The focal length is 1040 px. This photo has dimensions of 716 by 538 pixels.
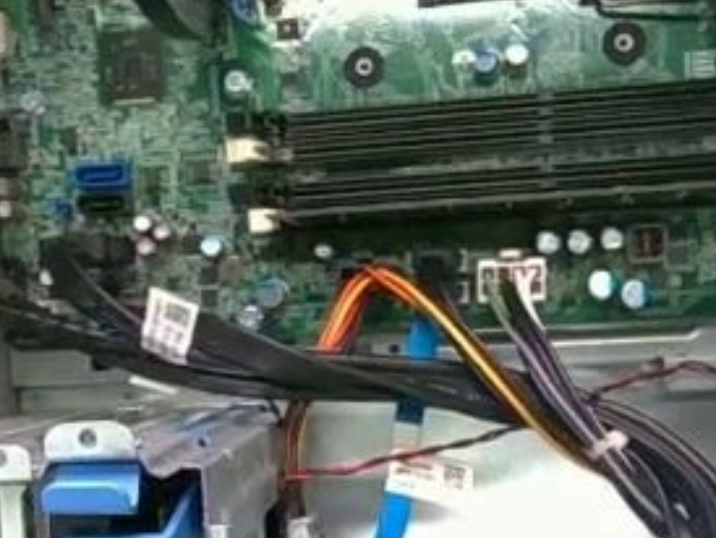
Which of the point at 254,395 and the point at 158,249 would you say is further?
the point at 158,249

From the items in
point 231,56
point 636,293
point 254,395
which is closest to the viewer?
point 254,395

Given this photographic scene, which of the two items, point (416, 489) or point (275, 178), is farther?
point (275, 178)

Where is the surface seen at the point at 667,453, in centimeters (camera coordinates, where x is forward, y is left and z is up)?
(25.9, -7.6, -4.6)

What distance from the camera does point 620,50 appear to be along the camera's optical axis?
1.046 feet

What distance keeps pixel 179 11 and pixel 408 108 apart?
0.08 metres

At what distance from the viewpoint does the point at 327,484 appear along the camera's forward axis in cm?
33.3

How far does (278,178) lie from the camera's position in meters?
0.32

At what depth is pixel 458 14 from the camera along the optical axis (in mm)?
324

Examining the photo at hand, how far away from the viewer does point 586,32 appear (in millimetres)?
321

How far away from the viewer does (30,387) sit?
342 mm

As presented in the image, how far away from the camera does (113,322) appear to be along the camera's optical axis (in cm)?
26.5

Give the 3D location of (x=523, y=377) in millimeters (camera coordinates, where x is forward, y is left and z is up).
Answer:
(273, -43, -28)

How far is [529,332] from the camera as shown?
0.27 metres

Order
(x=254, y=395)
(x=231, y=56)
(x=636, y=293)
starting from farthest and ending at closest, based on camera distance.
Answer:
(x=231, y=56), (x=636, y=293), (x=254, y=395)

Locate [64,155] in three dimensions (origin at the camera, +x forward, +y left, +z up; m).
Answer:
(0.331, 0.094, 0.036)

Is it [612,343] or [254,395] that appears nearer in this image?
[254,395]

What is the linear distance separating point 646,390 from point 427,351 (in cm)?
8.0

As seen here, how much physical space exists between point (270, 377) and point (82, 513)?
86 millimetres

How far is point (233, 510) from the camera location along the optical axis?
209 millimetres

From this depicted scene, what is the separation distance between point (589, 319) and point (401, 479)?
82 millimetres

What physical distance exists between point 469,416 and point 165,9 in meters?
0.13

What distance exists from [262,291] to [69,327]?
64mm
